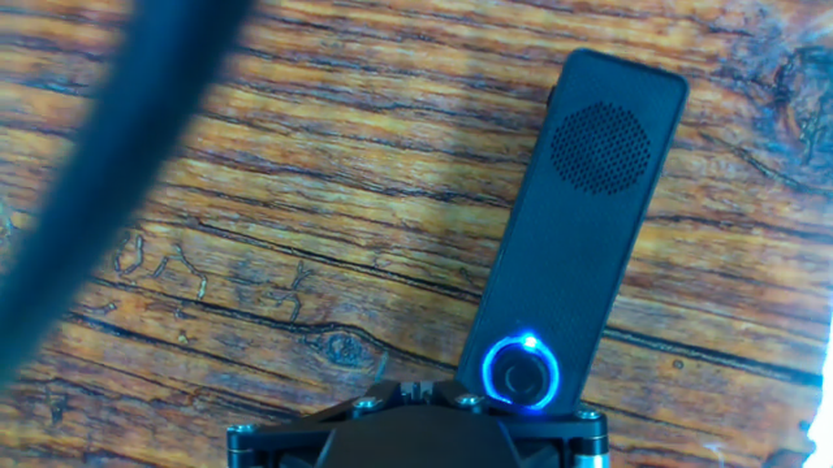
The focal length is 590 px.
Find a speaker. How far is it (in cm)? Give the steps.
Position in the image: (617, 99)
Opposite edges: (512, 213), (628, 255)
Span in the image = sqrt((628 - 512)**2 + (255 - 213)**2) = 123 px
Real span ~ 5.8 cm
Distance = focal length * real span / span in the image = 590 * 5.8 / 123 = 27.8 cm
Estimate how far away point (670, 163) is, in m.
0.33
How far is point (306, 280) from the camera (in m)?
0.35
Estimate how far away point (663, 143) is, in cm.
27.4
